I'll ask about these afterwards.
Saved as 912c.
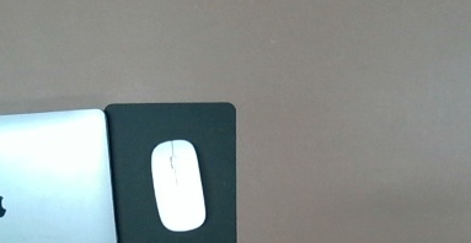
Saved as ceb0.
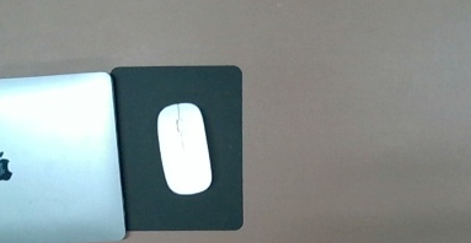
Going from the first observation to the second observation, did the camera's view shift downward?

yes

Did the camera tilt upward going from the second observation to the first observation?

yes

